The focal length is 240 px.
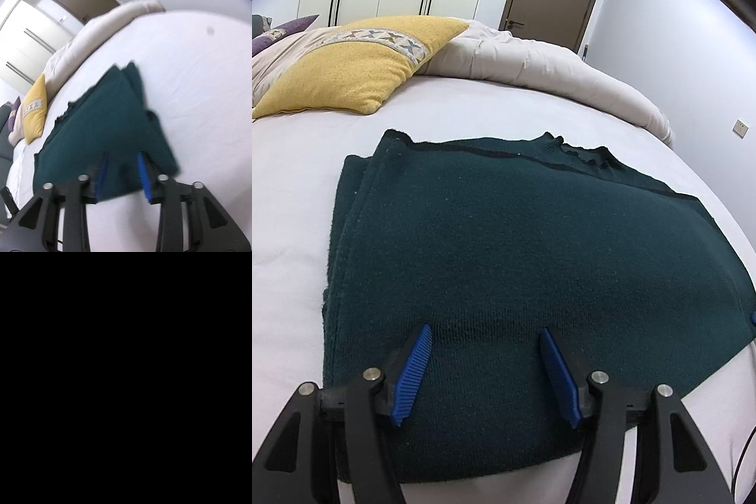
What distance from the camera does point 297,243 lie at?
121mm

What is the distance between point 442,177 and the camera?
0.540 ft

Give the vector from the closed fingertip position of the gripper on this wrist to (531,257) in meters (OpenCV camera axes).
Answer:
(0.026, -0.040, 0.010)

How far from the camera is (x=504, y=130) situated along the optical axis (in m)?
0.306

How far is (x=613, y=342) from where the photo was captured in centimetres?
12.0

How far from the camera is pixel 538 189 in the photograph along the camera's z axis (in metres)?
0.177

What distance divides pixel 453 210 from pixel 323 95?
15.30 inches

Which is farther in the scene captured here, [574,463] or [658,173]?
[658,173]

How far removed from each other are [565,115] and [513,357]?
0.508 metres

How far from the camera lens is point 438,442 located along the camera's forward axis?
76 millimetres

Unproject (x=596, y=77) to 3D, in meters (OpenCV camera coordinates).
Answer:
(0.289, -0.533, 0.543)

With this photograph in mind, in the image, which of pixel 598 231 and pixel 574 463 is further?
pixel 598 231

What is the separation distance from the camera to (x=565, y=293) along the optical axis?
0.129m

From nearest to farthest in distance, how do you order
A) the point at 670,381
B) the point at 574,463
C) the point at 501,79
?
the point at 574,463, the point at 670,381, the point at 501,79

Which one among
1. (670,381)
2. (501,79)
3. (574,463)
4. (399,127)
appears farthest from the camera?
(501,79)

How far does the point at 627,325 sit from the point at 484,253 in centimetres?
9.8

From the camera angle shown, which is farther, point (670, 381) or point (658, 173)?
point (658, 173)

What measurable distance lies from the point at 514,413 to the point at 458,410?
0.083ft

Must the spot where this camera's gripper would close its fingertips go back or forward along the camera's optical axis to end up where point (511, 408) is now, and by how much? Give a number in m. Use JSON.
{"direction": "back", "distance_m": 0.036}

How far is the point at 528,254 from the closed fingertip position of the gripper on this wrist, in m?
0.050

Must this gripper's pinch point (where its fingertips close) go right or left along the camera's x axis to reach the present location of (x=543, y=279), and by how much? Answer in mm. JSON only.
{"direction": "right", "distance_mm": 31}

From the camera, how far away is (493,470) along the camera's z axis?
0.238 feet

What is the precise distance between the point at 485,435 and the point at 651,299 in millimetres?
137

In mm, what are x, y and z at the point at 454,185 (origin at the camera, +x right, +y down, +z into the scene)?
(-34, -46, 160)

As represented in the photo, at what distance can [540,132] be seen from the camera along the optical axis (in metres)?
0.334

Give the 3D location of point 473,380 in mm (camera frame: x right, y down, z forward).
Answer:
(-13, 58, 98)

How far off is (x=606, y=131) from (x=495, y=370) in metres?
0.544
